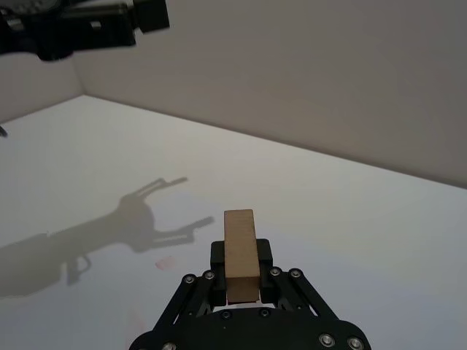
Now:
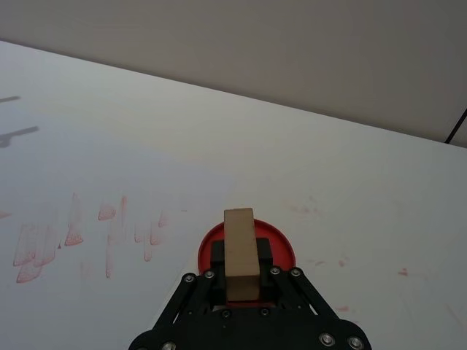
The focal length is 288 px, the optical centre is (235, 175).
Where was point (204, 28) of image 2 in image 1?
[368, 109]
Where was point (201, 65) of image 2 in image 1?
[356, 145]
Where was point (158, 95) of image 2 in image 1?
[313, 179]
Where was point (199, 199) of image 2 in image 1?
[403, 339]
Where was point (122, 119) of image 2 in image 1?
[284, 210]
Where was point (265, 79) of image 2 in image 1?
[441, 164]
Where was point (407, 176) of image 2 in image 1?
out of view
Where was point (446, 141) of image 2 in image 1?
out of view
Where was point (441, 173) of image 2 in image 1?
out of view
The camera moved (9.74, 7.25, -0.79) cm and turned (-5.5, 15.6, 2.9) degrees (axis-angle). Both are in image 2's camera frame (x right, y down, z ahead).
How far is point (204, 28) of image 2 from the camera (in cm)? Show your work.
Same point in image 1: (368, 109)
Lens distortion: small
Corrected for the turn = (368, 109) rotated by (5.5, -15.6, -2.9) degrees = (280, 81)
Parallax in x = 280 − 204 = 76 px
Pixels from centre = 280 − 235 = 45 px
Depth = (focal length × move right − pixels from centre × move ahead) / parallax = (288 × 9.74 − 45 × (-0.79)) / 76 = (2805.12 − (-35.55)) / 76 = 2840.67 / 76 = 37.4 cm
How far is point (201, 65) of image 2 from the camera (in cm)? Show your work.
Same point in image 1: (356, 145)
Lens distortion: small
Corrected for the turn = (356, 145) rotated by (5.5, -15.6, -2.9) degrees = (270, 116)
Parallax in x = 270 − 201 = 69 px
Pixels from centre = 270 − 235 = 35 px
Depth = (focal length × move right − pixels from centre × move ahead) / parallax = (288 × 9.74 − 35 × (-0.79)) / 69 = (2805.12 − (-27.65)) / 69 = 2832.77 / 69 = 41.1 cm
